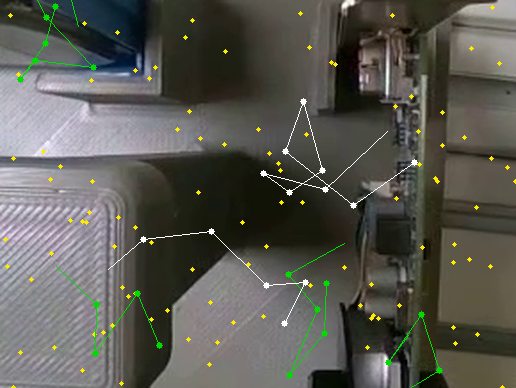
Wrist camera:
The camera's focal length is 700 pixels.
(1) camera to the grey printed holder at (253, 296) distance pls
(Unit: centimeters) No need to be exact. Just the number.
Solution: 22
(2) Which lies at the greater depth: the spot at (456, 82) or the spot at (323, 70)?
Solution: spot at (456, 82)
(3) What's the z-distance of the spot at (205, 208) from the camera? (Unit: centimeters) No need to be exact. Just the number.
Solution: 17
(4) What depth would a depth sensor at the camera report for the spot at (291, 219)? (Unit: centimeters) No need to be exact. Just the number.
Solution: 22
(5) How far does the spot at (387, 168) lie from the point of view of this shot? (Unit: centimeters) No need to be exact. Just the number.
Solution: 22
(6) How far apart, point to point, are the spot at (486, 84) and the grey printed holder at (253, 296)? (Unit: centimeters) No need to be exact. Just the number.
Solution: 10
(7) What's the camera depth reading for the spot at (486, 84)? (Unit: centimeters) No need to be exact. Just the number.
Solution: 22
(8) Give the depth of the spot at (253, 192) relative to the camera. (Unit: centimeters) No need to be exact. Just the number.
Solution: 22
